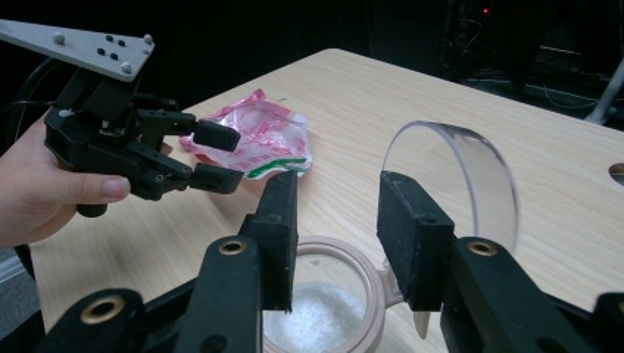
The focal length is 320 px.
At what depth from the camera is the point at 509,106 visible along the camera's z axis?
456 mm

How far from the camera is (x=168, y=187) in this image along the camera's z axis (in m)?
0.23

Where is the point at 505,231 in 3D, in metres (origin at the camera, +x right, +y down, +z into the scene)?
(0.064, 0.018, 0.105)

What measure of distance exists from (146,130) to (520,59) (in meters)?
1.73

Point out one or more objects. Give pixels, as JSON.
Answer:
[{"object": "lid", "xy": [455, 177]}]

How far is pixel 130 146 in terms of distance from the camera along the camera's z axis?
22.7 cm

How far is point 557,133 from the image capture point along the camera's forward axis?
401 millimetres

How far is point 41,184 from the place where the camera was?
0.22 meters

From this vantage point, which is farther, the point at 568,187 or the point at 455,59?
the point at 455,59

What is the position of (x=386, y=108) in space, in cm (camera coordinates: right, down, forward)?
(11.3, -10.3, 48.4)

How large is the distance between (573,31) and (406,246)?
84.86 inches

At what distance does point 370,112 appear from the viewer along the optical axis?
0.48 m

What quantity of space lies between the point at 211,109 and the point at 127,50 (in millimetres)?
336

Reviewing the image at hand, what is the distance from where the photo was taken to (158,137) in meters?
0.28

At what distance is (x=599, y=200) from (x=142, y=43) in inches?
16.89

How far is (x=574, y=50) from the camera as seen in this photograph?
1671mm

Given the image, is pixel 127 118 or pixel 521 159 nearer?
pixel 127 118

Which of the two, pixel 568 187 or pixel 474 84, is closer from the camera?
pixel 568 187
